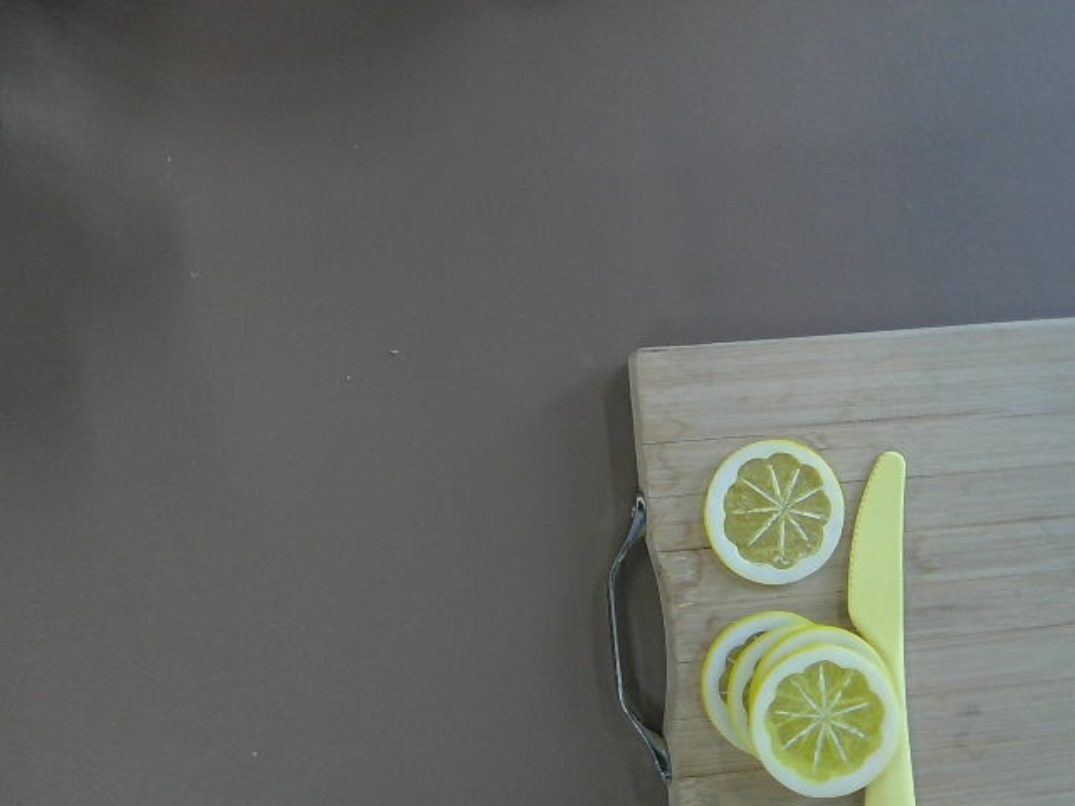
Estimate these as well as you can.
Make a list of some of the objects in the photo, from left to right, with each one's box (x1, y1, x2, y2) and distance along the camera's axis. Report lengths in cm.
- wooden cutting board: [630, 319, 1075, 806], 33.3 cm
- yellow lemon slice: [700, 611, 808, 752], 31.0 cm
- yellow lemon slice: [704, 440, 845, 584], 31.7 cm
- yellow lemon slice: [726, 616, 811, 754], 30.6 cm
- yellow lemon slice: [747, 625, 887, 702], 30.5 cm
- yellow lemon slice: [749, 643, 904, 798], 30.0 cm
- yellow plastic knife: [848, 452, 915, 806], 31.5 cm

